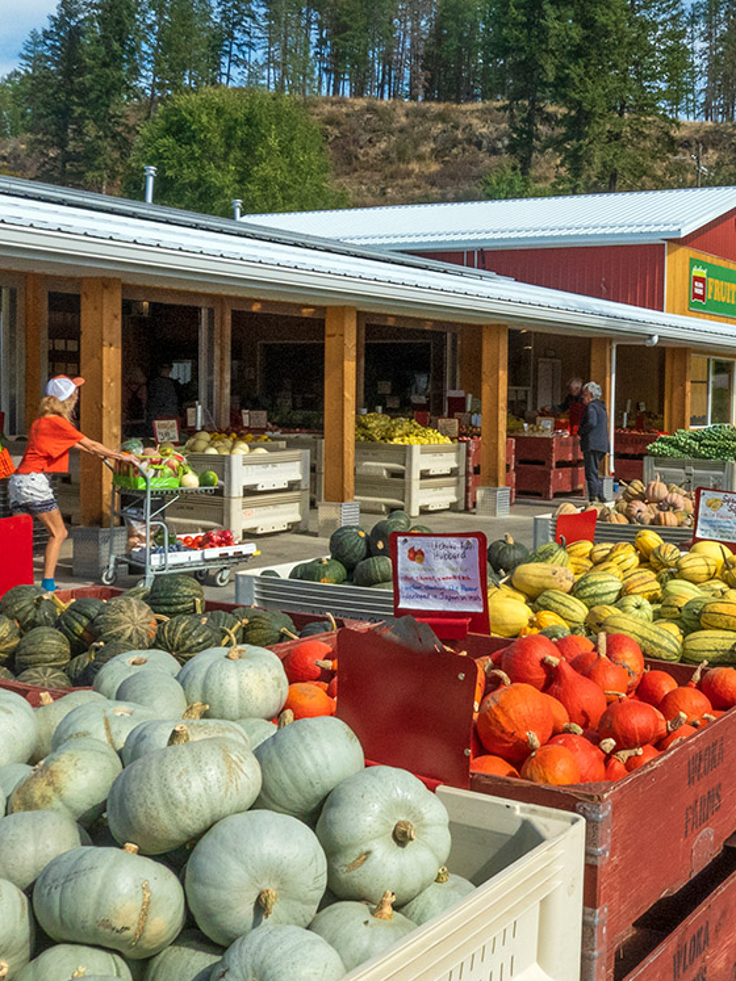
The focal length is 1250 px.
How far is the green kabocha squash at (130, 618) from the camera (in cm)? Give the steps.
Endpoints: (92, 622), (158, 622)
Physical size ≈ 23.4 cm
Size in pixels = 158 - 92 = 66 px
Depth = focal length · physical size / size in pixels = 1250 · 23.4 / 66 = 443.2 cm
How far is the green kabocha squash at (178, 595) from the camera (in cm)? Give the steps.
Endpoints: (145, 596), (204, 596)
Physical size ≈ 23.2 cm
Size in pixels = 204 - 145 = 59 px
Depth = focal length · physical size / size in pixels = 1250 · 23.2 / 59 = 491.5 cm
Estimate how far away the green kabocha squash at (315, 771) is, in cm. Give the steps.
Endpoints: (254, 755), (363, 755)
Physical size ≈ 22.6 cm
Size in pixels = 363 - 254 = 109 px
Depth = focal length · physical size / size in pixels = 1250 · 22.6 / 109 = 259.2 cm
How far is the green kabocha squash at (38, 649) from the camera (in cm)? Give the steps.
Endpoints: (15, 650), (70, 649)
Physical size ≈ 19.2 cm
Size in pixels = √((70 - 15)² + (650 - 649)²) = 55 px
Depth = focal length · physical size / size in pixels = 1250 · 19.2 / 55 = 436.4 cm
